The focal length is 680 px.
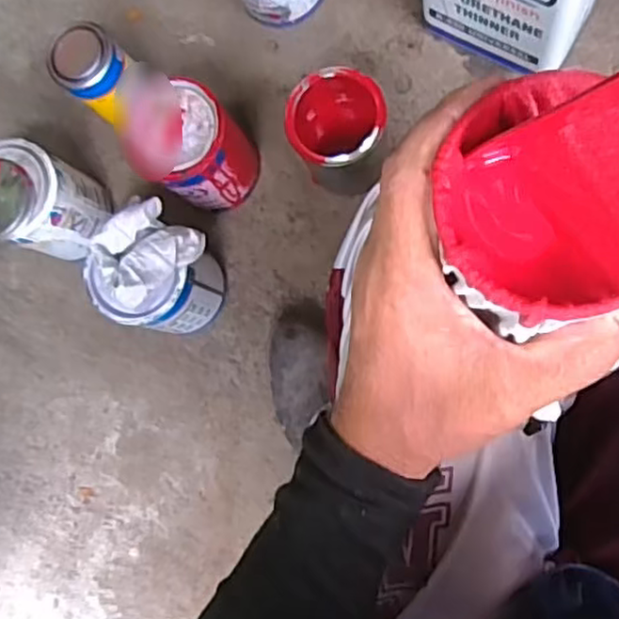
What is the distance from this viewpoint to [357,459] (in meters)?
0.263

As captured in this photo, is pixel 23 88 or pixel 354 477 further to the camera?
pixel 23 88

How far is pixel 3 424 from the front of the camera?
2.774 ft

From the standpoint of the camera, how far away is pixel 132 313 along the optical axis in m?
0.670

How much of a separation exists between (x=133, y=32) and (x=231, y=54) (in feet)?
0.431

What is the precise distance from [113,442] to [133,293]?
240 mm

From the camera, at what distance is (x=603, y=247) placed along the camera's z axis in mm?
215

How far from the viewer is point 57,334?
839 millimetres

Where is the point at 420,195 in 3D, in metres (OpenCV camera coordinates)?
(0.038, -0.038, 0.227)

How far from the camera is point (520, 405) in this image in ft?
0.753

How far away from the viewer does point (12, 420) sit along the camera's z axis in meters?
0.842

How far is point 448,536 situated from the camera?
0.344m

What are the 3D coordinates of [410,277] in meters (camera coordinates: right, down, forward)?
(0.035, -0.010, 0.230)

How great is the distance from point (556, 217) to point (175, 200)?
0.606 metres

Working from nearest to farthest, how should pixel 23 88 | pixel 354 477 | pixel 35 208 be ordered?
pixel 354 477 → pixel 35 208 → pixel 23 88

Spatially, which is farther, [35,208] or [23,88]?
[23,88]

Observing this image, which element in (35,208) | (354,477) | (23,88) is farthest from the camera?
(23,88)

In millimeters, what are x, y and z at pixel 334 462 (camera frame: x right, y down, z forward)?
(11, 61, 268)

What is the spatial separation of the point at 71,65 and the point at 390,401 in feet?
2.060

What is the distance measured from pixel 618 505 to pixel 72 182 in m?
0.623

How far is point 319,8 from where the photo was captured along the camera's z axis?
81.9cm

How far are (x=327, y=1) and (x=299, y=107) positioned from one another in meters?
0.209
